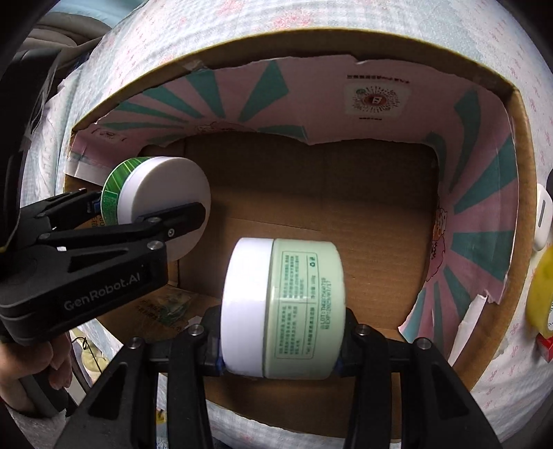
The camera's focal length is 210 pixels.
Query: Which of the pale green jar seen at (x=304, y=307) and pixel (x=227, y=257) is at the front, depth-wise?
Result: pale green jar seen at (x=304, y=307)
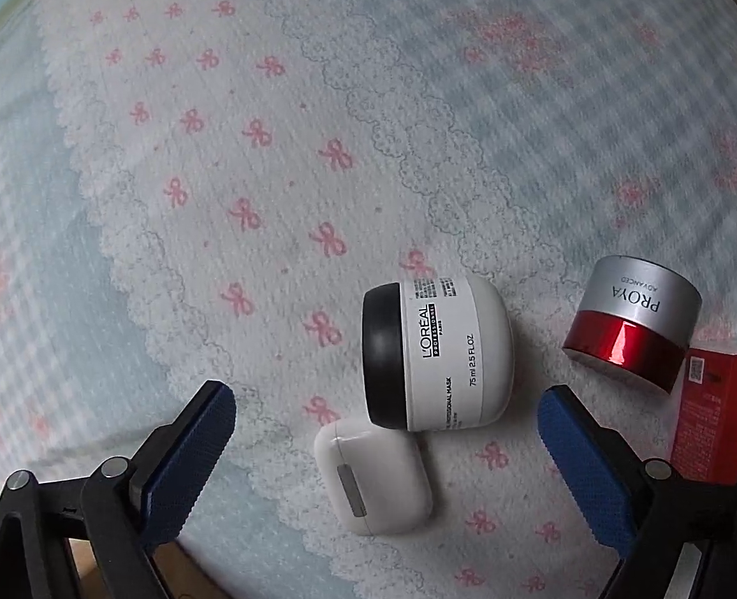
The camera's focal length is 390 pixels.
Query: Which of pixel (x=295, y=14) and the black lid seen at (x=384, y=357) is at the front, depth-wise?
Result: black lid seen at (x=384, y=357)
